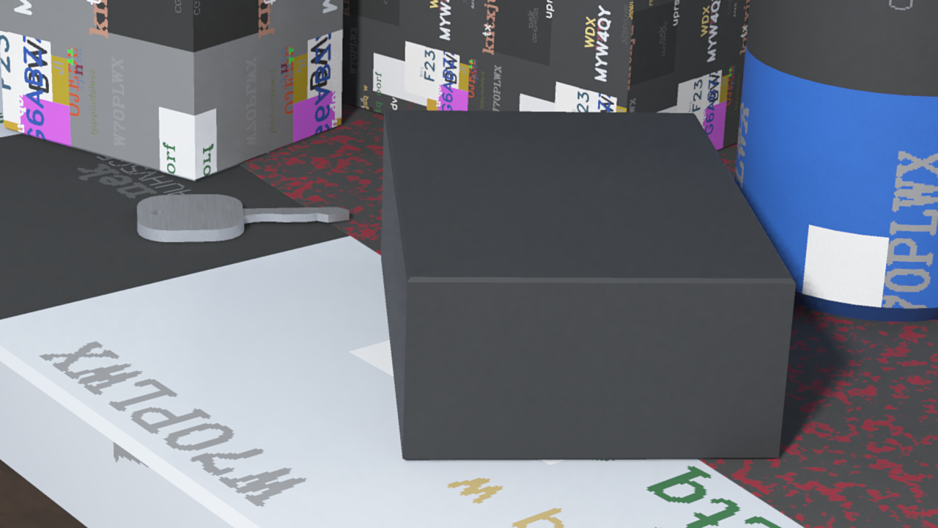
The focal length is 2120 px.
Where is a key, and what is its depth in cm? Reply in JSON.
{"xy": [215, 217], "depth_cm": 55.4}
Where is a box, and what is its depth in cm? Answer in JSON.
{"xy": [577, 290], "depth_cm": 42.1}
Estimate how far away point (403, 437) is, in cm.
43.0
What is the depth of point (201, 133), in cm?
58.6
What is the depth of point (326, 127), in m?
0.63
